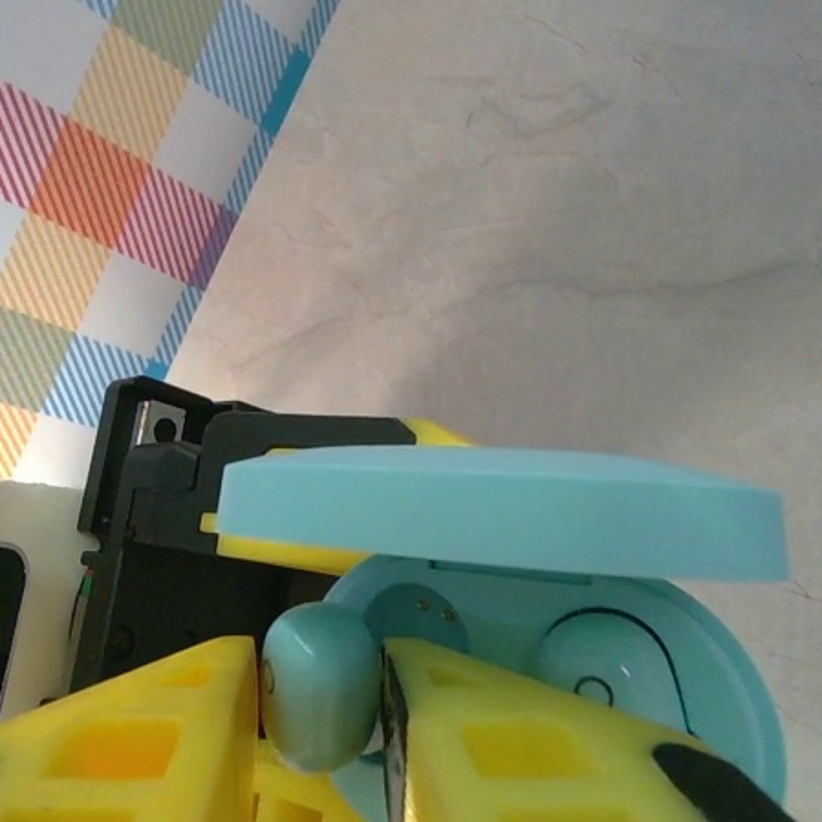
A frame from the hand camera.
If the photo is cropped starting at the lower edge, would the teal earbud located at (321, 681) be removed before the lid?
yes
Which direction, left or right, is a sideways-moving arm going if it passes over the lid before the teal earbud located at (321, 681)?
left
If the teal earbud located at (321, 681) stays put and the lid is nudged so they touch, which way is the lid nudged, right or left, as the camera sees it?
left
